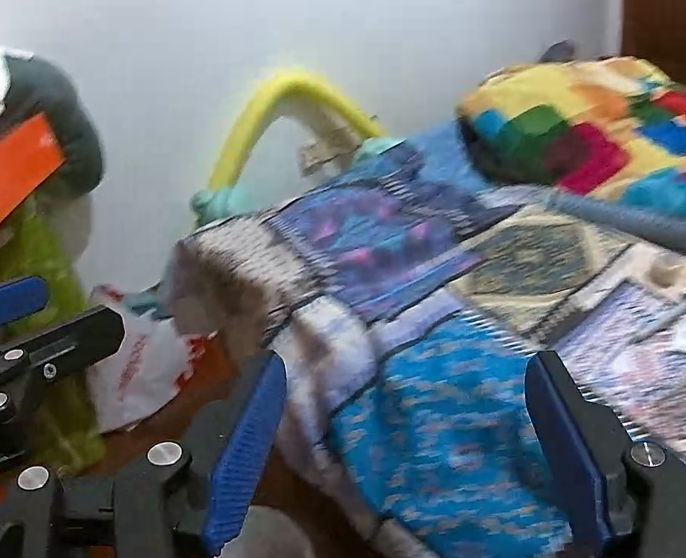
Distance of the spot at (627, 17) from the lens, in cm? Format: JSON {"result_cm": 220.4}
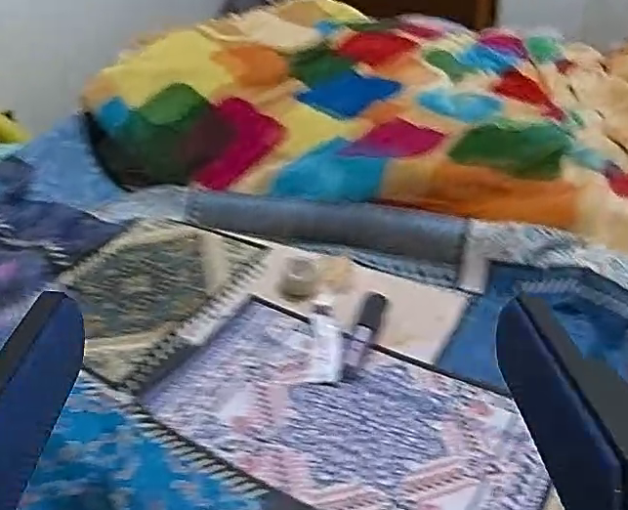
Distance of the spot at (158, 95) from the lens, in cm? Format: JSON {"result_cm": 90.7}
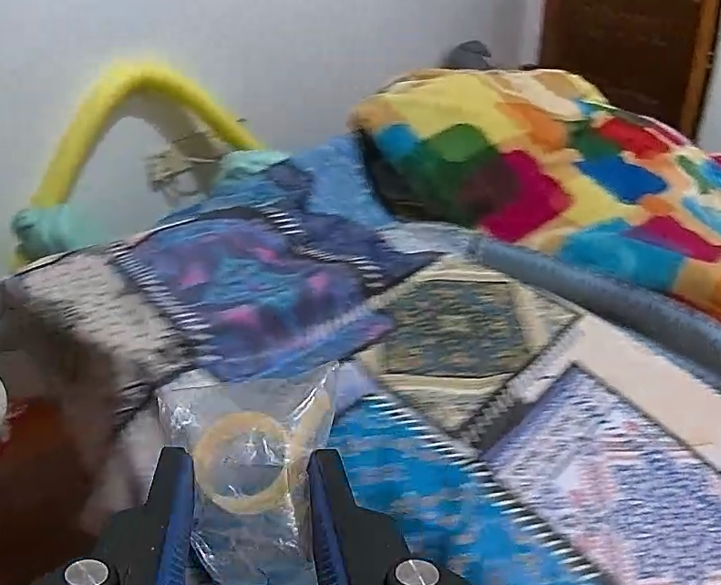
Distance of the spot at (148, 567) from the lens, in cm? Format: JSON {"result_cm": 7.3}
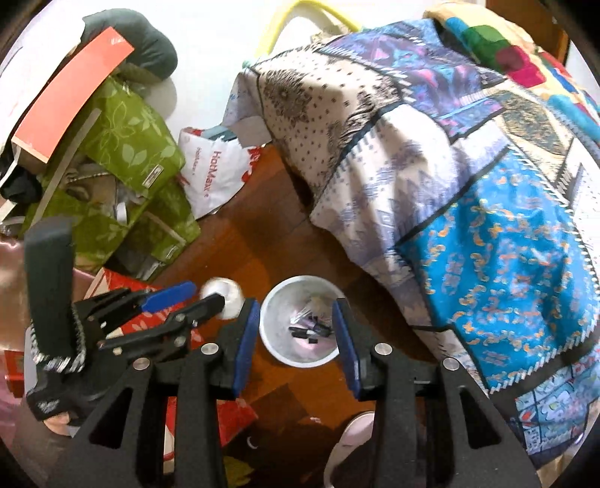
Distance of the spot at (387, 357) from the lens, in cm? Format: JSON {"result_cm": 7.2}
